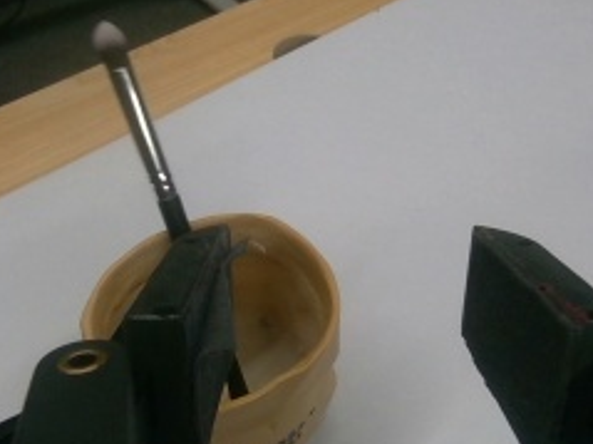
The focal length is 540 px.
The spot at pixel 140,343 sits seven centimetres from the camera.
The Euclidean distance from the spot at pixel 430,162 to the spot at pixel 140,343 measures twenty-six centimetres.
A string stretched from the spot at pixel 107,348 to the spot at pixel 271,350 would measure sixteen centimetres.
